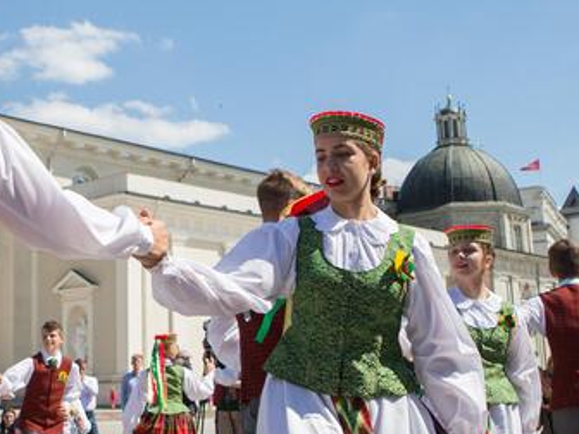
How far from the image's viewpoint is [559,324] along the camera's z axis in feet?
22.5

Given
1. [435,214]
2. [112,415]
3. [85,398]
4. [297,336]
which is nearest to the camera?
[297,336]

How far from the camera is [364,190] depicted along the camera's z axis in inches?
159

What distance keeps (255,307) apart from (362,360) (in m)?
0.43

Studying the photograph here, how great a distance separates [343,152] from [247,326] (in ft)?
6.07

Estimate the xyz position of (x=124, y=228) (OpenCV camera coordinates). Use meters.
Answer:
(-0.52, 0.04, 3.12)

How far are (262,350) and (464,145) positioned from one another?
229 feet

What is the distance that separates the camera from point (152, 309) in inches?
1413

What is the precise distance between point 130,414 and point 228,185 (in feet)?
139

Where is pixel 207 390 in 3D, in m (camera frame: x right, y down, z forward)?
(-1.00, 2.11, 12.25)

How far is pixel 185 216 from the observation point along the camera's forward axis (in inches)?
1491

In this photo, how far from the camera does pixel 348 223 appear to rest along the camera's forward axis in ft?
12.8

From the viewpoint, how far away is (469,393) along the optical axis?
12.3 ft

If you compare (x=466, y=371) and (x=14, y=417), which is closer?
(x=466, y=371)

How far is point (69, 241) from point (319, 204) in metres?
1.62

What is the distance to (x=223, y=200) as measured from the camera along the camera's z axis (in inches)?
1611

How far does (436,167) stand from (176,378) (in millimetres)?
61132

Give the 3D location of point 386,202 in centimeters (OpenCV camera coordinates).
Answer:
(728, -111, 7667)

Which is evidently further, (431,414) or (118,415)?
(118,415)

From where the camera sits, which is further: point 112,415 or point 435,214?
point 435,214

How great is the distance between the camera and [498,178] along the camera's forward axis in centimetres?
7175

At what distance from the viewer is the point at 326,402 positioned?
3.52m

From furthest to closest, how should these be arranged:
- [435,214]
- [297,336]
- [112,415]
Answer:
1. [435,214]
2. [112,415]
3. [297,336]
